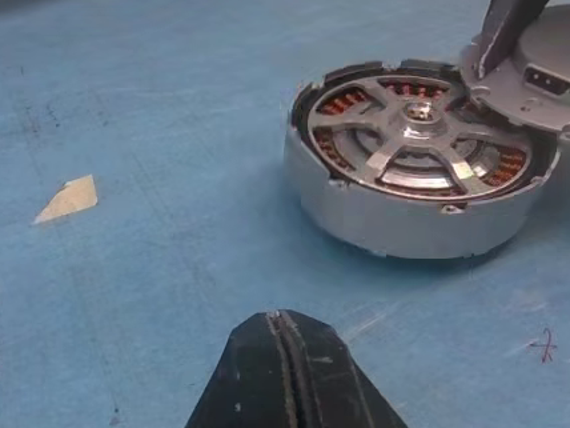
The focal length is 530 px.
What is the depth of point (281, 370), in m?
0.076
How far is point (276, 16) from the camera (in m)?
0.360
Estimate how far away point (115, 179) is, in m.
0.241
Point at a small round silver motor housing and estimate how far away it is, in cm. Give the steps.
Position in the image: (404, 179)
Opposite edges: (297, 96), (522, 224)
Size in pixels = √((522 − 297)² + (224 − 96)²) = 259 px
Actual size ≈ 9.3 cm
Distance = focal length × actual size ÷ size in pixels = 530 × 9.3 ÷ 259 = 19.0 cm
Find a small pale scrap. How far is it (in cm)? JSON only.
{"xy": [77, 196], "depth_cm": 23.5}
